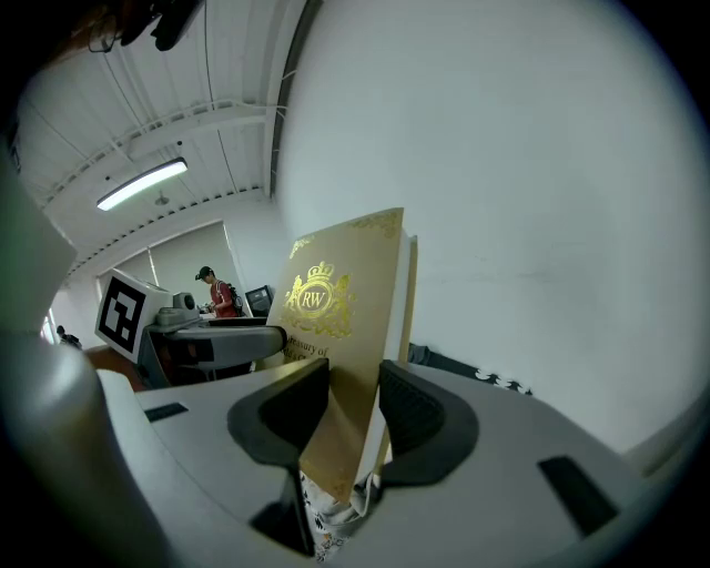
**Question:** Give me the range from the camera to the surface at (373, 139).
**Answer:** 0.5 m

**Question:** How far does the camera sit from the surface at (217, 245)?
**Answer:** 2.5 m

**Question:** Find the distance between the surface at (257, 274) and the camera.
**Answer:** 2.8 m

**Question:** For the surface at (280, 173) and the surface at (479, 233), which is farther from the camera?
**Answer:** The surface at (280, 173)

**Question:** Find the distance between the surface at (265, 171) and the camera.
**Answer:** 2.0 m

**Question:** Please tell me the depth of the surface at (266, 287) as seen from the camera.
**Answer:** 2.5 m

